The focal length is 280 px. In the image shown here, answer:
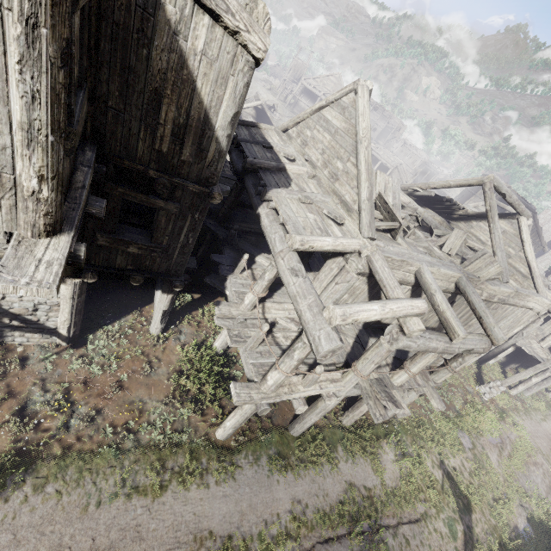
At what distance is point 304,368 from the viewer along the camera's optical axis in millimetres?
7465

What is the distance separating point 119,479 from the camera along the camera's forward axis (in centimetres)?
607

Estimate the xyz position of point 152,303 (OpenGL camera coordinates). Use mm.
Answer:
(-4297, -980, -9648)

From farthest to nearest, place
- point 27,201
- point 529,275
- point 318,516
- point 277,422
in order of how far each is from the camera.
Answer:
point 529,275
point 277,422
point 318,516
point 27,201

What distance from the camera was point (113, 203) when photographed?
209 inches

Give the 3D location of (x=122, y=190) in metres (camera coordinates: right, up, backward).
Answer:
(-2.85, 1.58, -5.13)

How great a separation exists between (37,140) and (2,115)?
250 millimetres

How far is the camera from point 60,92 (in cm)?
231

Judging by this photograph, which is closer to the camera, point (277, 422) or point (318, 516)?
point (318, 516)

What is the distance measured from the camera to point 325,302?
8.34m

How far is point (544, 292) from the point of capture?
1468 cm

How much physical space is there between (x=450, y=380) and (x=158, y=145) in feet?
59.0

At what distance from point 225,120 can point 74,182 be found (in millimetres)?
2633

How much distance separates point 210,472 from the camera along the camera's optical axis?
6.93 m

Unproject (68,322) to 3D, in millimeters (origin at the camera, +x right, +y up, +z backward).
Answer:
(-5214, -1182, -6938)

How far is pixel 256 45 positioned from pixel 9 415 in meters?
8.89

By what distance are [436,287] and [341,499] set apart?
22.3ft

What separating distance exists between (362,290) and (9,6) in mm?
8403

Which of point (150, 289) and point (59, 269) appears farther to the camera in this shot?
point (150, 289)

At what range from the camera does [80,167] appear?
394cm

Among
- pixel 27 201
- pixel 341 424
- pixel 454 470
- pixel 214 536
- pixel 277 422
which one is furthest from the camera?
pixel 454 470

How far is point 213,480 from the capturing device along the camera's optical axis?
680 centimetres

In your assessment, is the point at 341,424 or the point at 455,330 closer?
the point at 455,330
